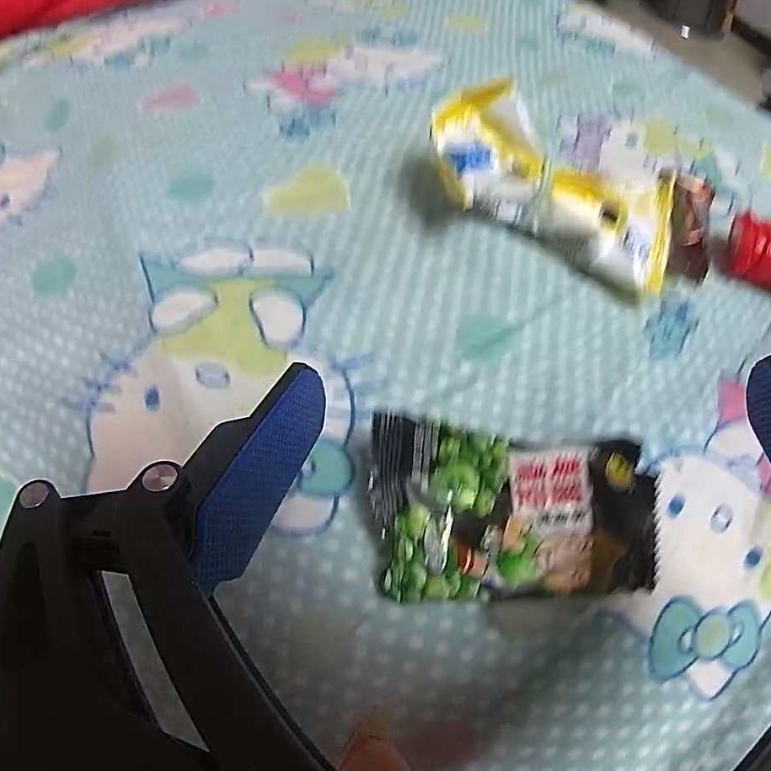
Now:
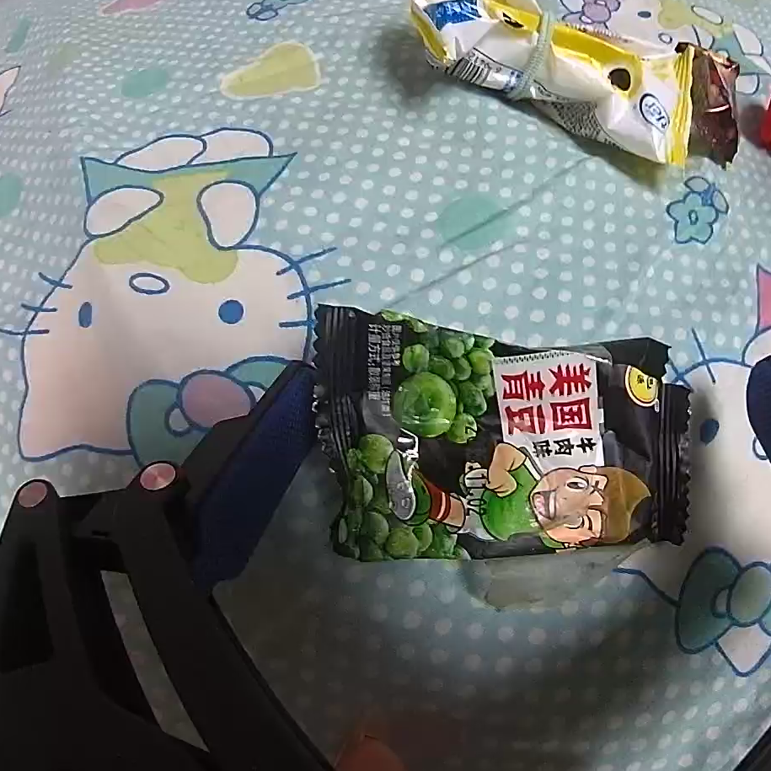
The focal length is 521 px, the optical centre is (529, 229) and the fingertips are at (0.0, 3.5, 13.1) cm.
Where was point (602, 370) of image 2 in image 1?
[591, 459]
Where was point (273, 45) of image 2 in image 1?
[307, 166]
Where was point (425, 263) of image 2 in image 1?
[448, 372]
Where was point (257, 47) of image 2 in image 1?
[292, 166]
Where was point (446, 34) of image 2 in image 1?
[465, 181]
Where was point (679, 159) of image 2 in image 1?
[656, 286]
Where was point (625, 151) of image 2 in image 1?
[610, 279]
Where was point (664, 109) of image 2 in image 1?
[645, 242]
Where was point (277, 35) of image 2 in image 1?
[310, 156]
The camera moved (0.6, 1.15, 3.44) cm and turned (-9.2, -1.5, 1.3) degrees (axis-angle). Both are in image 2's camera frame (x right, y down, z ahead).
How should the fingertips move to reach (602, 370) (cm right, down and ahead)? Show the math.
In image 1: (591, 459)
Lens distortion: too large to triangulate
Estimated depth: about 10.2 cm
Right of the camera: about 1.5 cm
Down from the camera: about 2.9 cm
Offset = (right, down, depth) - fingertips = (1.5, 2.9, 10.2) - (0.0, 3.5, 13.1) = (1.5, -0.6, -2.9) cm
Between the fingers? maybe
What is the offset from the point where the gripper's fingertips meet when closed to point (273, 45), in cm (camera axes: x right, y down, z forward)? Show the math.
In image 1: (307, 166)
Lens distortion: too large to triangulate
Estimated depth: about 17.8 cm
Right of the camera: about -10.1 cm
Down from the camera: about -7.2 cm
Offset = (right, down, depth) - fingertips = (-10.1, -7.2, 17.8) - (0.0, 3.5, 13.1) = (-10.1, -10.7, 4.7) cm
Between the fingers? no
